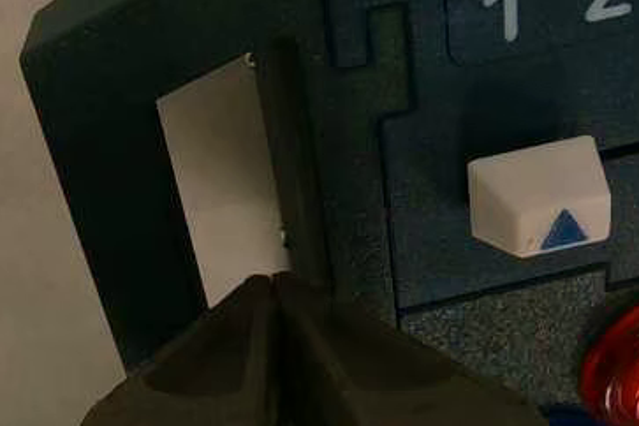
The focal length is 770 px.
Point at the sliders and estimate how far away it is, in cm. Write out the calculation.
Location: (539, 198)
Edges: (470, 214), (608, 185)
Apparent span = √((608 − 470)² + (214 − 185)²) = 141 px
Physical span ≈ 1.9 cm
Distance from the camera = focal length × physical span / apparent span = 770 × 1.9 / 141 = 10.4 cm
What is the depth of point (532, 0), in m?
0.106
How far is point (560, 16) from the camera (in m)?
0.107
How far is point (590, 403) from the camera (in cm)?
14.3
